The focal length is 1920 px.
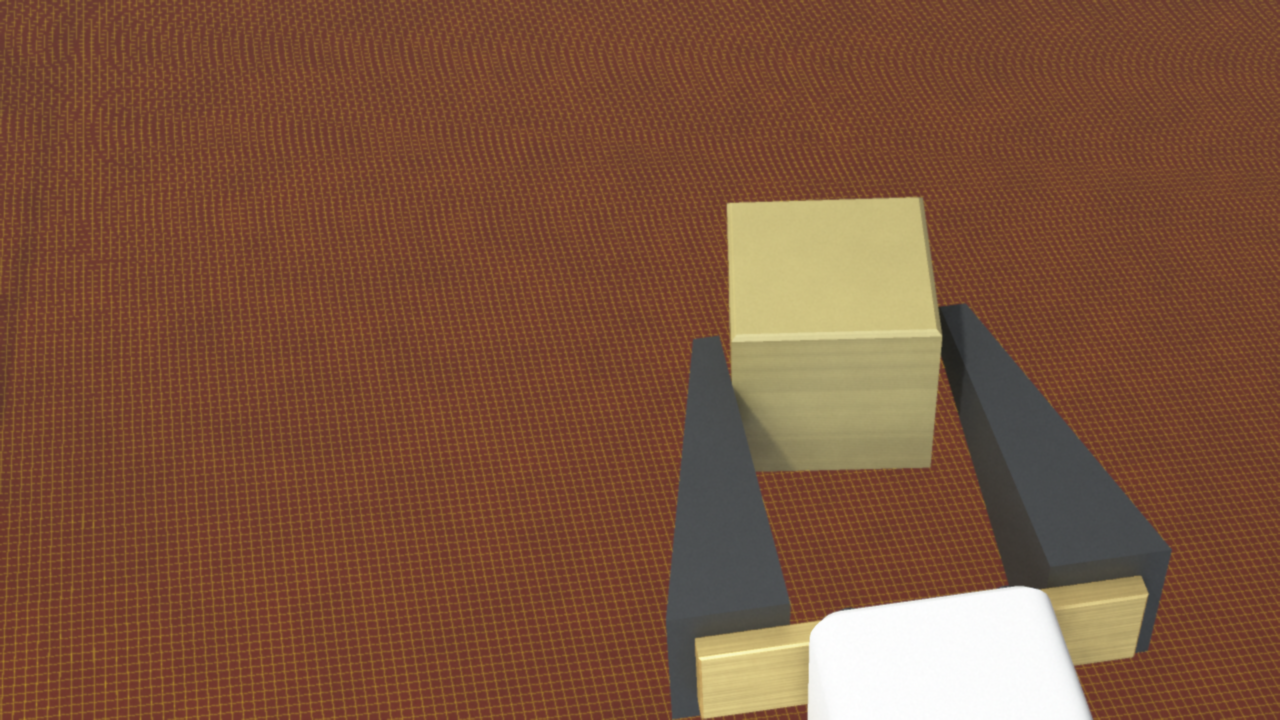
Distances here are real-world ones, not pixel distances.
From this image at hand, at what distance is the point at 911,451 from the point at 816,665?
0.100 m

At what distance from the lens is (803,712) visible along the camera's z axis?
1.597m

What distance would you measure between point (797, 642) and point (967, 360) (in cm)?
9.6

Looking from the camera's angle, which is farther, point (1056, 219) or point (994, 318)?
point (1056, 219)

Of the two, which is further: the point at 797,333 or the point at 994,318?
the point at 994,318

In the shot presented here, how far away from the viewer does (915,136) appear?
2.265 metres

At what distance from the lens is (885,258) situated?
1.550 feet

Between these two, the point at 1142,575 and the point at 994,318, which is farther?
the point at 994,318

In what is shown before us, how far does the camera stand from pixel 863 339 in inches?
17.94

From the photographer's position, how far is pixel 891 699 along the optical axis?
38.4 cm

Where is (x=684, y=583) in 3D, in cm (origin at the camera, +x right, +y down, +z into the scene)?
(1.0, 4.8, 41.5)

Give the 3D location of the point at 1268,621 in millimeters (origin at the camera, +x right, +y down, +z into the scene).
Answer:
(563, 234, 1715)

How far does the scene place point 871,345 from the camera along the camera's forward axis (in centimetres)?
45.7

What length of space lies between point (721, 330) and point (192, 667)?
658 millimetres

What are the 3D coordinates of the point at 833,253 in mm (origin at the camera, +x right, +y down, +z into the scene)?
(48, -26, 475)

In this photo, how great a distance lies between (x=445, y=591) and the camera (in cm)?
167.0

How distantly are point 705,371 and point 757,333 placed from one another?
0.071 feet

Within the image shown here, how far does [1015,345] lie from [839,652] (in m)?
1.630

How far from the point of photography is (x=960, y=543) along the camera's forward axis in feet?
5.775

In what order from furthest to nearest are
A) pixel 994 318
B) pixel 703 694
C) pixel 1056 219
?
1. pixel 1056 219
2. pixel 994 318
3. pixel 703 694

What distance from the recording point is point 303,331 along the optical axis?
6.291ft

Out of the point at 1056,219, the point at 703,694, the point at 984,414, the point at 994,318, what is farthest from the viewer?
the point at 1056,219

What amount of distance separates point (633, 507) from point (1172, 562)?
19.62 inches
